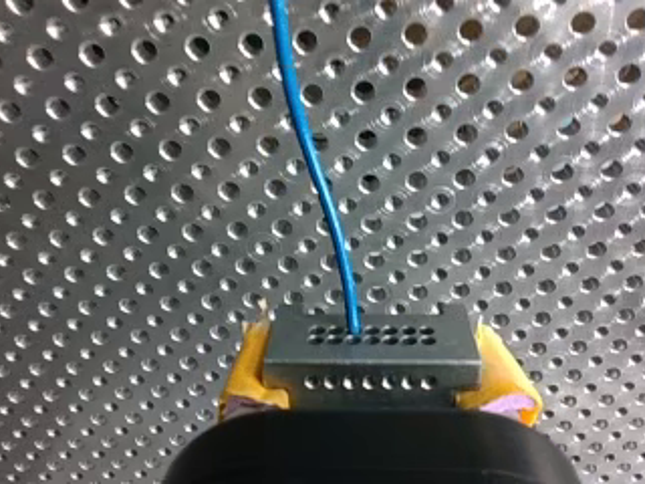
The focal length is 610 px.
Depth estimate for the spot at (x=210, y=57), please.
Estimated at 23.4 centimetres.

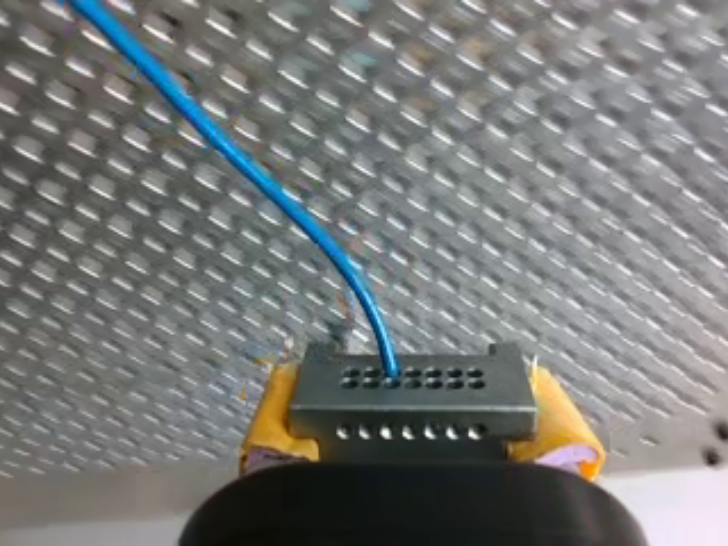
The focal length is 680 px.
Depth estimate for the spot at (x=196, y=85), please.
Estimated at 24.2 centimetres.

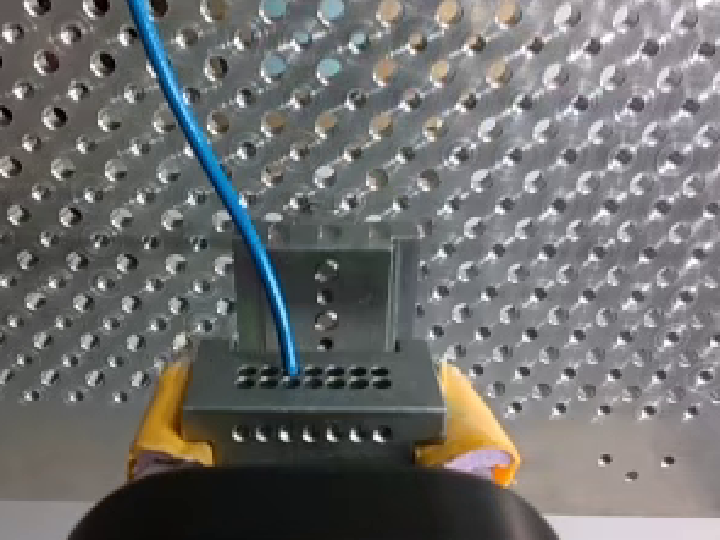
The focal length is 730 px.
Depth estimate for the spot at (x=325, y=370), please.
Estimated at 12.0 centimetres.

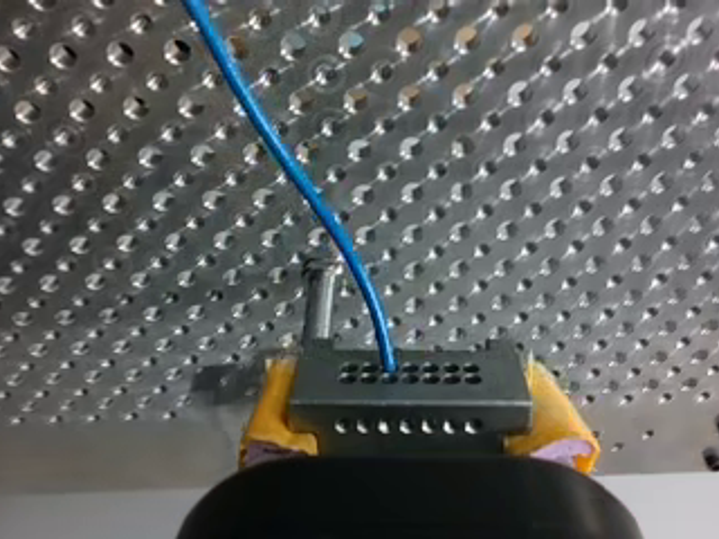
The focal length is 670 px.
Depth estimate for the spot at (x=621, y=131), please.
Estimated at 25.7 centimetres.

